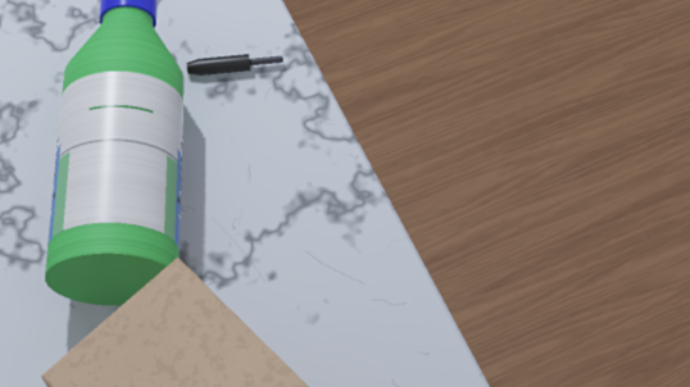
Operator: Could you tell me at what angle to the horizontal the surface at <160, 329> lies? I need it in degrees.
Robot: About 0 deg.
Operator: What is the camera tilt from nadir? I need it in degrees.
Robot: About 27 deg.
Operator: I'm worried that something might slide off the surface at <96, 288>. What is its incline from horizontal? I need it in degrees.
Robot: About 90 deg.
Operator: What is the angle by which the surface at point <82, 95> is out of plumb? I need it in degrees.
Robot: About 60 deg.
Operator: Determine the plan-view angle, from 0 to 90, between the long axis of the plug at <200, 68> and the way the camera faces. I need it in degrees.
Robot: About 80 deg.
